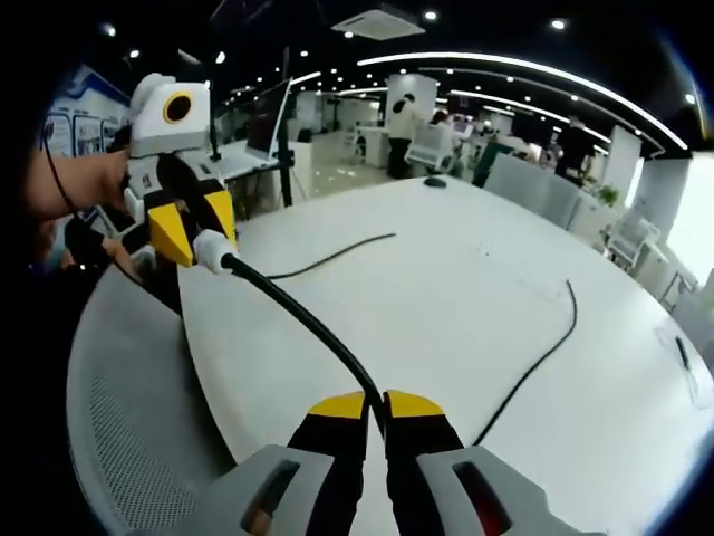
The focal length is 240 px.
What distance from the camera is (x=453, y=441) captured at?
0.060 metres

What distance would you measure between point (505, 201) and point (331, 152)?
4.360m

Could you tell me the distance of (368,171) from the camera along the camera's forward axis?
3670 millimetres

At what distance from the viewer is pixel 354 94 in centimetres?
454.2

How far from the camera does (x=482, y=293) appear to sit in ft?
1.317

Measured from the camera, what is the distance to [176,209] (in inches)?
4.54

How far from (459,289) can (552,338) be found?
205mm

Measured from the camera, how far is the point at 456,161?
2.726m

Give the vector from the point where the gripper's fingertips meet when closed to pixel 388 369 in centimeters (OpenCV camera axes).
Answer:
(2.3, 5.4, 15.5)

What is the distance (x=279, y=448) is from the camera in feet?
0.175

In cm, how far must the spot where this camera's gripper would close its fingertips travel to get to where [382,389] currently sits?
15.0

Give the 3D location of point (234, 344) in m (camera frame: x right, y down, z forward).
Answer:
(-0.187, 0.096, 0.288)

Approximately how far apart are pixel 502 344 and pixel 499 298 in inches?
4.33

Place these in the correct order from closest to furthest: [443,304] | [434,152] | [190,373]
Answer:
[190,373] → [443,304] → [434,152]

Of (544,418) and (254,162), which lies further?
(254,162)

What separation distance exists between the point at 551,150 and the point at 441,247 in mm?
3229

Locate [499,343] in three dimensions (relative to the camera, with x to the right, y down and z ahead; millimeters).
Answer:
(202, 102, 311)

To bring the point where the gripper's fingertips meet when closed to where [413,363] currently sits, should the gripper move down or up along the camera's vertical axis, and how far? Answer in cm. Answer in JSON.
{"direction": "down", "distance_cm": 5.0}

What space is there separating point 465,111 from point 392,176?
1549 mm

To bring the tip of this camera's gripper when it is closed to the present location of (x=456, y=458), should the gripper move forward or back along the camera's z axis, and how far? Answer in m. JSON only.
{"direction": "back", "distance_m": 0.077}

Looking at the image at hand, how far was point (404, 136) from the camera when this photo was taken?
277.6cm

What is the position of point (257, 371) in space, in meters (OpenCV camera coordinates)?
(-0.140, 0.120, 0.261)

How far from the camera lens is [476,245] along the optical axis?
1.783ft

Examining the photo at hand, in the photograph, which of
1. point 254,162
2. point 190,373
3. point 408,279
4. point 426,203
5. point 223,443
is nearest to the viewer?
point 223,443

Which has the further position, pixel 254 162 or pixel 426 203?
pixel 426 203

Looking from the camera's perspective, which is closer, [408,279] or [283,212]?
[408,279]

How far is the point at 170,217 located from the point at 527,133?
3.681 m
